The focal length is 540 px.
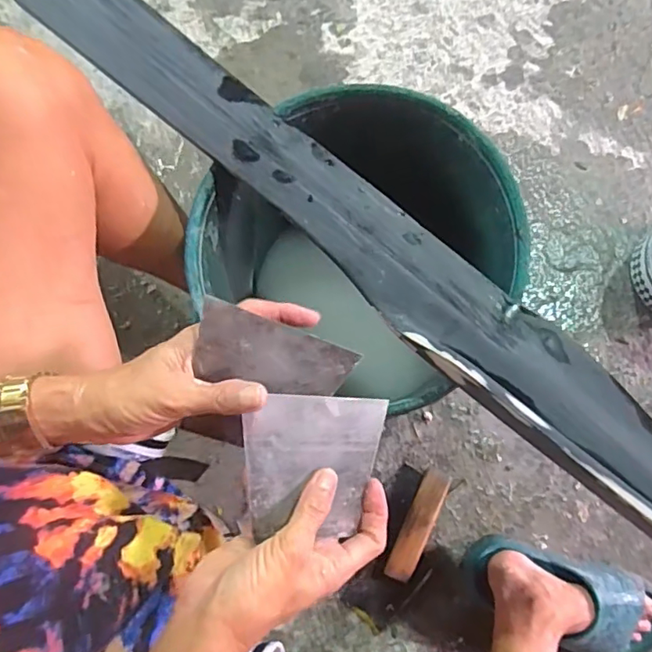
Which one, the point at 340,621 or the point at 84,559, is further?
the point at 340,621

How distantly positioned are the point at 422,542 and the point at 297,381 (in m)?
0.44

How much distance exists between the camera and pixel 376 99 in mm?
514

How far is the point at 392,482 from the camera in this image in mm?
739

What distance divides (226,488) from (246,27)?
73.5cm

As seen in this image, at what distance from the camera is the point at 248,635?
31.0 cm

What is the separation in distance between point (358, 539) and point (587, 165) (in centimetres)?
71.9

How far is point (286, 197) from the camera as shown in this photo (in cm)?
47.7

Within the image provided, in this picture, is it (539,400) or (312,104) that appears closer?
(539,400)

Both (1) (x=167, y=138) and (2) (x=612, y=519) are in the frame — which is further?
(1) (x=167, y=138)

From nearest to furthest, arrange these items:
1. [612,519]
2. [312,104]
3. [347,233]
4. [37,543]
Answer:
[37,543], [347,233], [312,104], [612,519]

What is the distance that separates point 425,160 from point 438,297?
183mm

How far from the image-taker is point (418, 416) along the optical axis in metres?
0.75

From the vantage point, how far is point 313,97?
1.689ft

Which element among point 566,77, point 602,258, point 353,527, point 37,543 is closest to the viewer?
point 37,543

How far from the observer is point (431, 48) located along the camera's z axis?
883 millimetres

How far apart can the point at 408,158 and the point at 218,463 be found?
0.48 meters

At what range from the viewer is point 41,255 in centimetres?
40.7

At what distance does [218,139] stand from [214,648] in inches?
15.77

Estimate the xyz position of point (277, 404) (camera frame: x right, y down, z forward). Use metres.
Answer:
(-0.030, 0.053, 0.359)

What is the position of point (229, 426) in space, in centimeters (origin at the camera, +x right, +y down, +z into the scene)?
(-6.2, 6.8, 36.7)

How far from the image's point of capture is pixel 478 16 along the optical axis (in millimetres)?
893

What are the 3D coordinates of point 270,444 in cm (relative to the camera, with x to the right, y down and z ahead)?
(-3.5, 7.9, 35.7)
